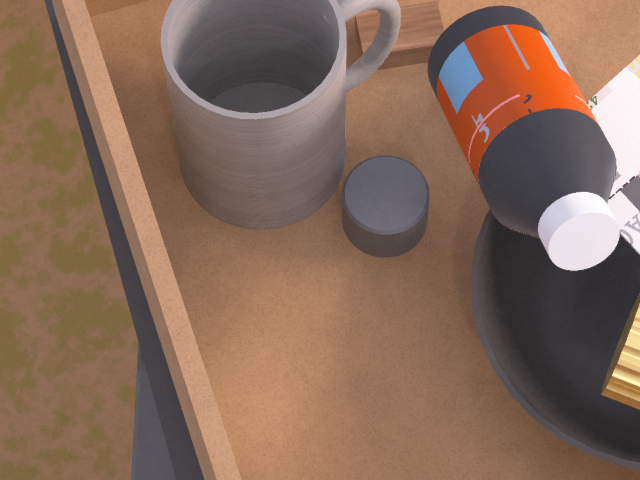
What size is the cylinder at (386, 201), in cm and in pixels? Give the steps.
True size: about 4.8 cm
Edges: (386, 155), (386, 257)
Size in the image = 257 - 155 = 102 px
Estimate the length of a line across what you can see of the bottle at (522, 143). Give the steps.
True size: about 5.5 cm
Edges: (471, 169), (589, 110)
Size in the image = sqrt((589 - 471)^2 + (169 - 110)^2) = 132 px
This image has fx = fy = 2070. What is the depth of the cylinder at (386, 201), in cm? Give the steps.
Distance = focal length * true size / size in the image = 2070 * 4.8 / 102 = 97.4 cm
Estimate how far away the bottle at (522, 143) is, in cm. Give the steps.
Distance = focal length * true size / size in the image = 2070 * 5.5 / 132 = 86.2 cm
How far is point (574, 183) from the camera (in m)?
0.830
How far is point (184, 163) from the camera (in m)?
0.959
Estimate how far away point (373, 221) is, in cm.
94.7
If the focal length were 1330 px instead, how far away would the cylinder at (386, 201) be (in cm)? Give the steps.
Distance = focal length * true size / size in the image = 1330 * 4.8 / 102 = 62.6 cm
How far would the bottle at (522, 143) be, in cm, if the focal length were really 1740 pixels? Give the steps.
Distance = focal length * true size / size in the image = 1740 * 5.5 / 132 = 72.5 cm
